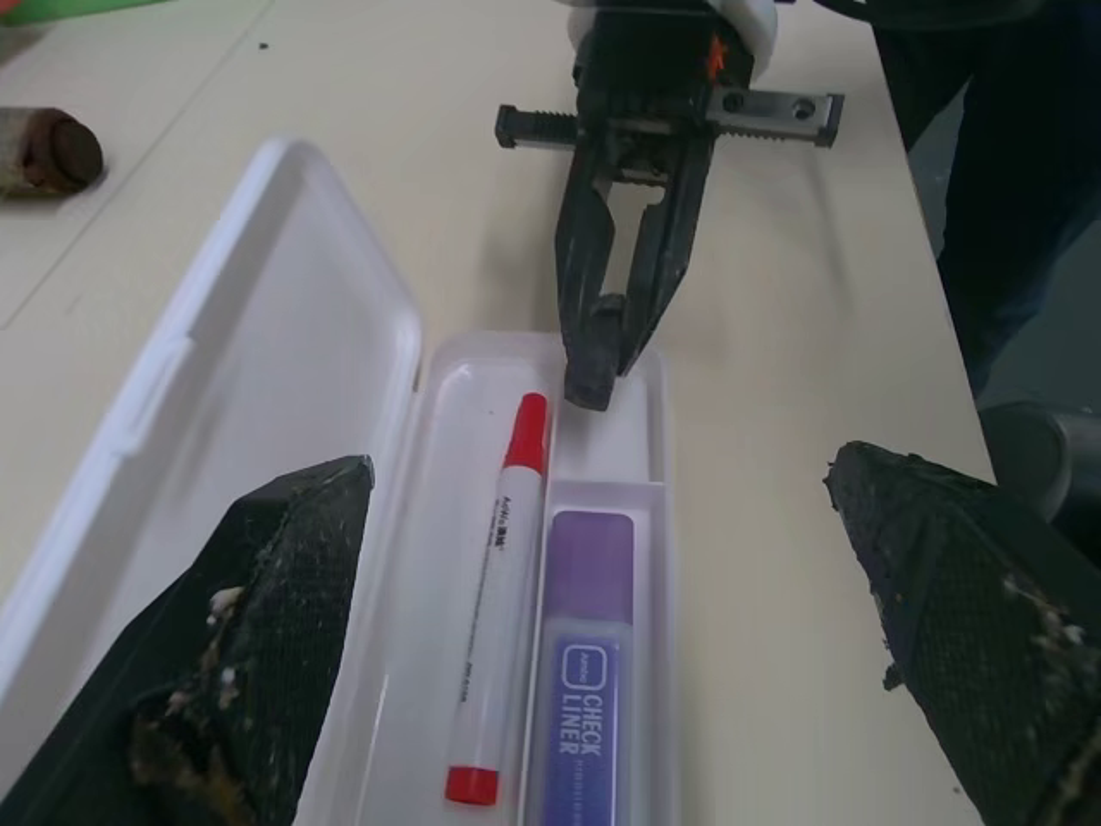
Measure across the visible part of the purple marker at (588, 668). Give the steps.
Actual size ≈ 2.4 cm
Edges: (540, 668), (629, 669)
Apparent size = √((629 − 540)² + (669 − 668)²) = 89 px
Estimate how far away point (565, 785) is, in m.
0.17
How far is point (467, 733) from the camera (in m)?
0.18
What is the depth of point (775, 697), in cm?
19.3
